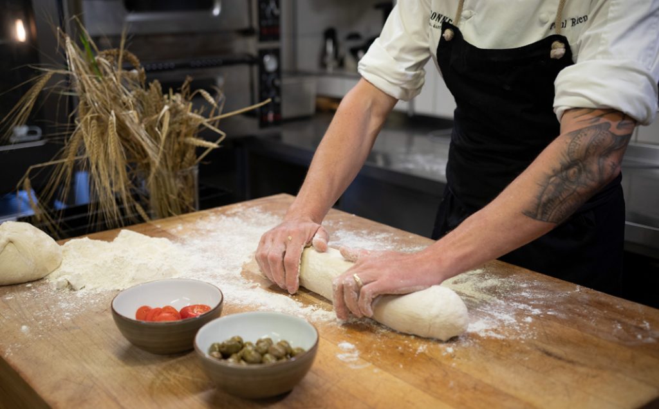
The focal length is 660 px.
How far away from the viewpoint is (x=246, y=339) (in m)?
1.01

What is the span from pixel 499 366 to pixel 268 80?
2.09 metres

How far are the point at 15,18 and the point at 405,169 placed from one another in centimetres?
135

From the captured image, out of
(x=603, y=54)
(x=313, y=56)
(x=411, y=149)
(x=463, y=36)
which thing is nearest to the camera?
(x=603, y=54)

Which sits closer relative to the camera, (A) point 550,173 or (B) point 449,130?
(A) point 550,173

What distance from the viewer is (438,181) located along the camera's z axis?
7.01 ft

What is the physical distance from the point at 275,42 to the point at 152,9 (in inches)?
24.0

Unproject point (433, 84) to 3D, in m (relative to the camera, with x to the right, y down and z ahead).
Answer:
(0.44, -0.51, 2.81)

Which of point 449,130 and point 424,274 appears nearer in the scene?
point 424,274

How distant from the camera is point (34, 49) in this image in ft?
6.90

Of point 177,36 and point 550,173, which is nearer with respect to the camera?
point 550,173

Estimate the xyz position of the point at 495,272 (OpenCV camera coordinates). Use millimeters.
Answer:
(346, 142, 1375)

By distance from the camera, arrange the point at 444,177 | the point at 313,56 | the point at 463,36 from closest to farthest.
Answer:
the point at 463,36, the point at 444,177, the point at 313,56

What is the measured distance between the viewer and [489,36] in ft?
4.79

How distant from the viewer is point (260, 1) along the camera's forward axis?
271cm

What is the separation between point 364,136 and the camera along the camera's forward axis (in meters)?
1.66

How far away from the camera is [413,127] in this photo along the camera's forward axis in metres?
3.09

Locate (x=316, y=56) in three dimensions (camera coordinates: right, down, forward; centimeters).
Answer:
(-7, -79, 352)

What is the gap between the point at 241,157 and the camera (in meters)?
2.95

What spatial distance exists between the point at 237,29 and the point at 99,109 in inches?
45.1

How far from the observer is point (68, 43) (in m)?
1.64

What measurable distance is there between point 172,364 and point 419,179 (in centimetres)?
134

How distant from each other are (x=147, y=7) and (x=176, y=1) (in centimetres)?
12
